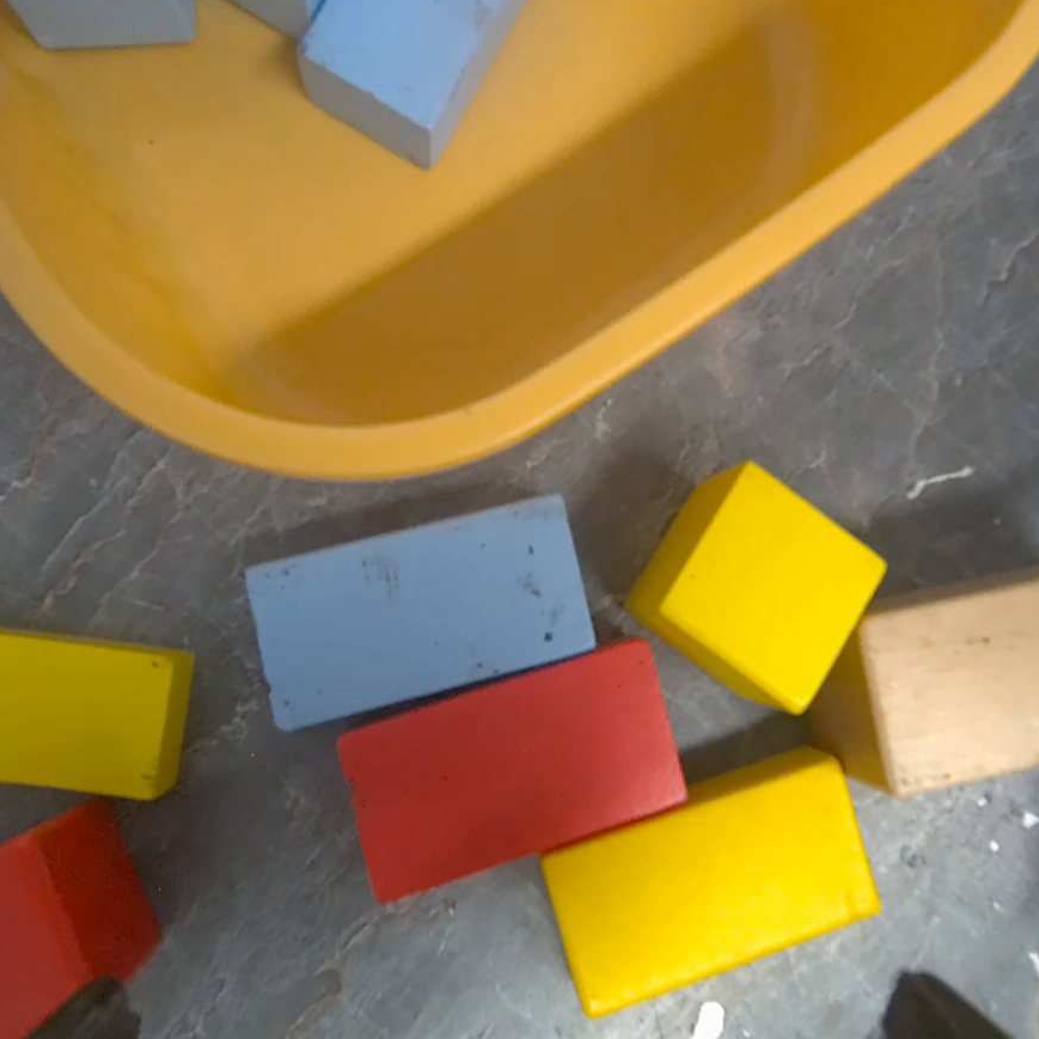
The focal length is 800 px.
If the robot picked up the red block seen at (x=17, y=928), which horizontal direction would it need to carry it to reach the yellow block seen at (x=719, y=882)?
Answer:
Right.
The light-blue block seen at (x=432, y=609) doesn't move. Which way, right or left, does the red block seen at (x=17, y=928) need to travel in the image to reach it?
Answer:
Right.
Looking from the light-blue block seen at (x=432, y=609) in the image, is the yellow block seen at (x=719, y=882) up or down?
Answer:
Down.
